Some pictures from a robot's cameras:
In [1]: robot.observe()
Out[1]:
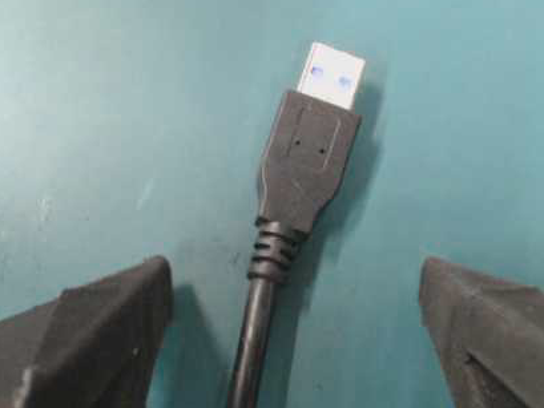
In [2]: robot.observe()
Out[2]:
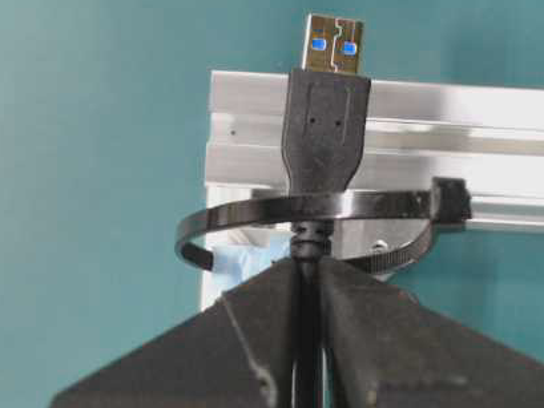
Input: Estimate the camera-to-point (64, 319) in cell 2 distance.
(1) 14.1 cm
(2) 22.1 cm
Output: (2)
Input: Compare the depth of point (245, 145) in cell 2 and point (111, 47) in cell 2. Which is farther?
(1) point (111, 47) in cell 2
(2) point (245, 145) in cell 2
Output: (1)
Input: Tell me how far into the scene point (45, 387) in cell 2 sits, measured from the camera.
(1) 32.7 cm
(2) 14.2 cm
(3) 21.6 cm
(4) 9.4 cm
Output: (3)
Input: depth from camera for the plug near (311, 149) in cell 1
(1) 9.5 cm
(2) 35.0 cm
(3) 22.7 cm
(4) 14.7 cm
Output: (4)
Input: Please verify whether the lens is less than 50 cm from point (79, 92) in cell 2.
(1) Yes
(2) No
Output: (1)
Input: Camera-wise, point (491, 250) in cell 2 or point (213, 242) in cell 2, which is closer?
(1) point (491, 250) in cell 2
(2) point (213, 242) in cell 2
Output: (2)
